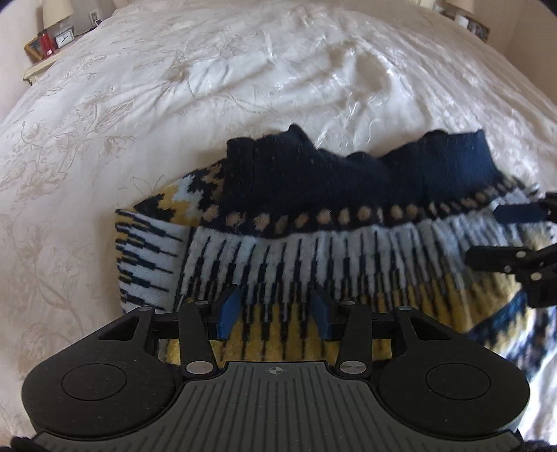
What distance is the surface at (167, 330) from the camera at?
Options: 5.1 centimetres | 2.9 centimetres | 8.8 centimetres
Answer: 8.8 centimetres
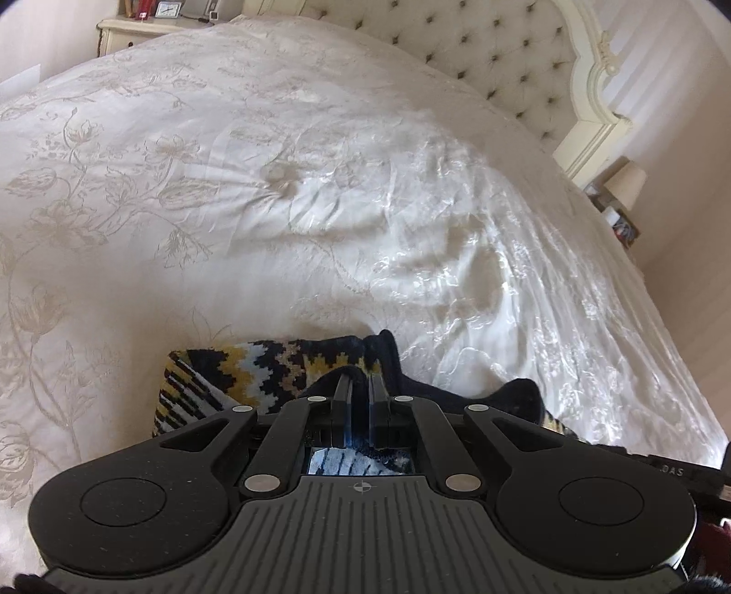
What distance is the surface at (185, 550) from the camera at?
Options: 2.1 centimetres | 1.1 centimetres | 7.4 centimetres | 3.9 centimetres
Answer: 3.9 centimetres
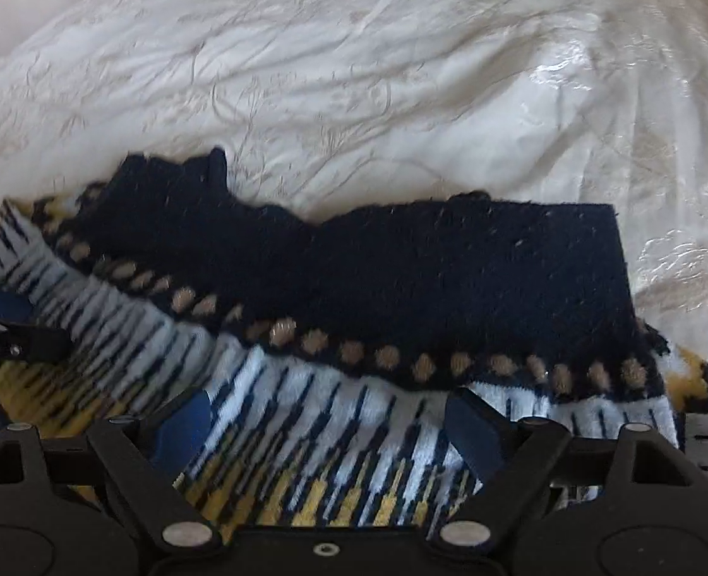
What distance is the surface at (292, 246) from the camera at?
Options: 46.0 centimetres | 22.8 centimetres | 32.4 centimetres
Answer: 22.8 centimetres
